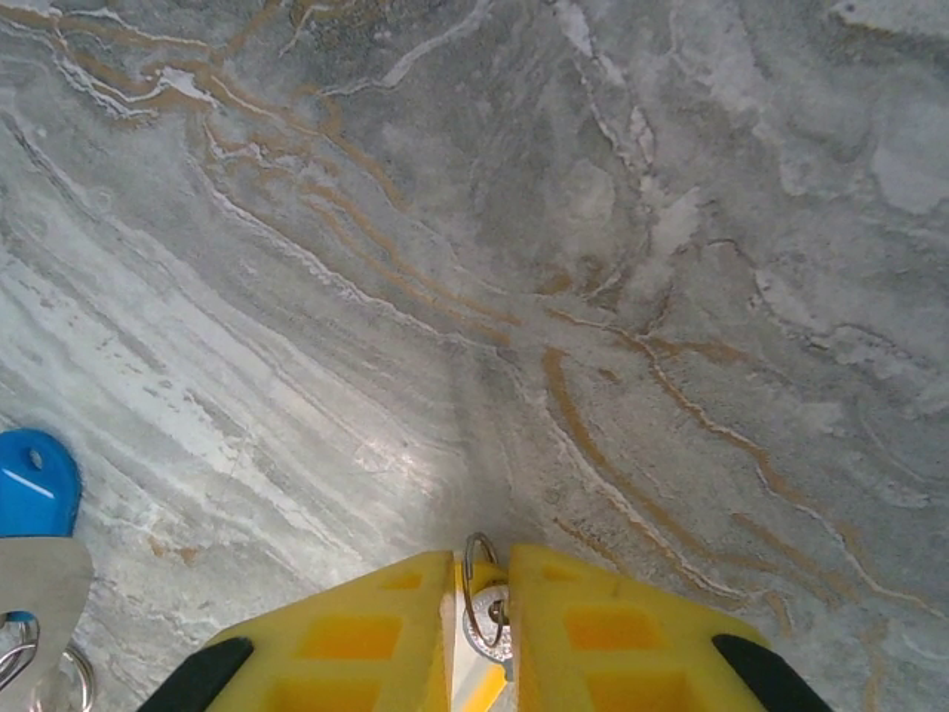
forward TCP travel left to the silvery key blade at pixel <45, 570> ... 1 cm
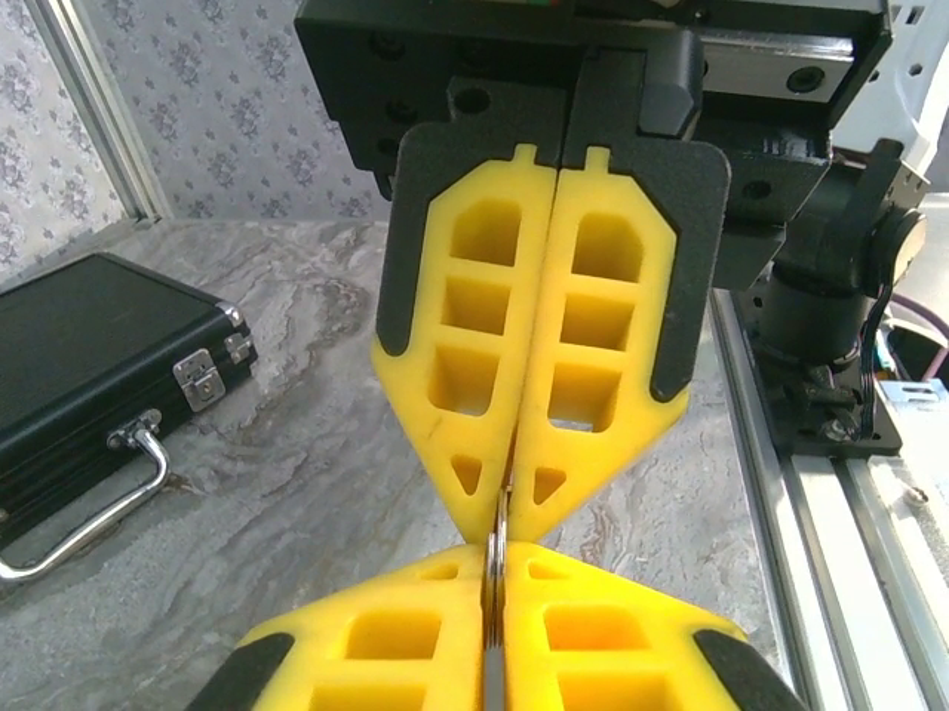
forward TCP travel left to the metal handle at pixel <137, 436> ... 24 cm
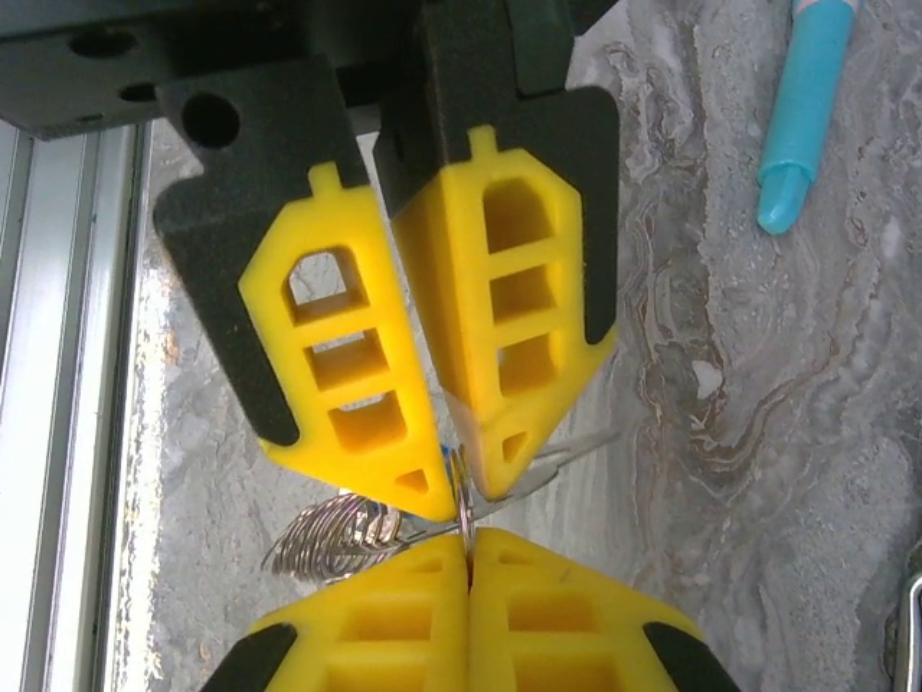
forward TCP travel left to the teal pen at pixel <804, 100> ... 31 cm
